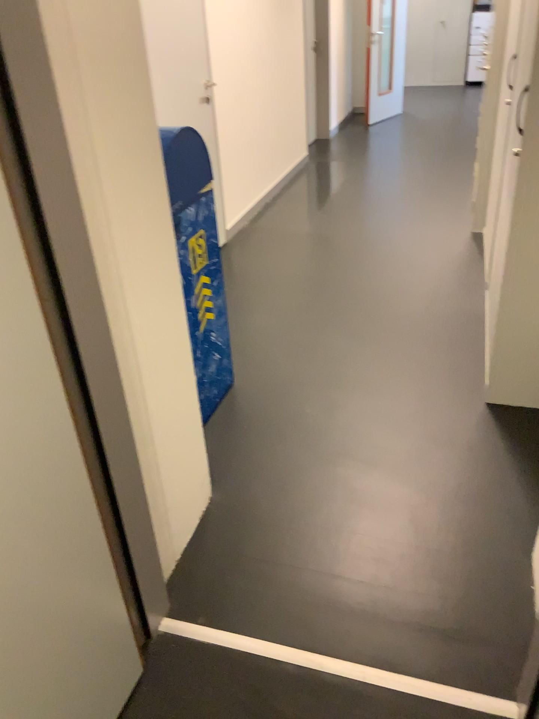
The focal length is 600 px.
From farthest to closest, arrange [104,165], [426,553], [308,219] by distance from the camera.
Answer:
[308,219] > [426,553] > [104,165]

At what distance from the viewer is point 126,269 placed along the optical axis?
134cm

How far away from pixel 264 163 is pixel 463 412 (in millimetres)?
3036

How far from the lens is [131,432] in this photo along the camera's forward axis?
137cm

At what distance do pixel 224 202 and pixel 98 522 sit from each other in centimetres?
324

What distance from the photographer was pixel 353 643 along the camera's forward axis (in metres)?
1.52

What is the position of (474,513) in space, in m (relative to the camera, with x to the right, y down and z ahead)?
(0.65, 0.51, 1.88)

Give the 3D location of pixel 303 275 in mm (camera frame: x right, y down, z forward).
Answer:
(213, -466, 3635)

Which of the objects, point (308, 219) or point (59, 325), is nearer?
point (59, 325)

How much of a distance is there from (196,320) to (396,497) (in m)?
0.92

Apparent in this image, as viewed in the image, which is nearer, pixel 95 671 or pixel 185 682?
pixel 95 671

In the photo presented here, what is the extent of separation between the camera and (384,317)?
3.08 metres

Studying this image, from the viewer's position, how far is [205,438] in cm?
226

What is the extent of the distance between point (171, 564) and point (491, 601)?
89 centimetres

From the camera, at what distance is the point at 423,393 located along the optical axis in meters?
2.48

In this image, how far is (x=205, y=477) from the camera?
1.92 metres

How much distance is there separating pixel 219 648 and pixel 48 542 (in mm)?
690

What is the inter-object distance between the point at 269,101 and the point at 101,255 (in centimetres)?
397

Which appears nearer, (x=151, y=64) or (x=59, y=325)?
(x=59, y=325)

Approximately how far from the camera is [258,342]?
9.62 ft

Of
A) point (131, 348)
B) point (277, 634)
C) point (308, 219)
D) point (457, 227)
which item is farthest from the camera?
point (308, 219)

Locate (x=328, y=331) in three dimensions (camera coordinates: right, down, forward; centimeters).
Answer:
(30, -10, 299)

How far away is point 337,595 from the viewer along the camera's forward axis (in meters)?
1.65
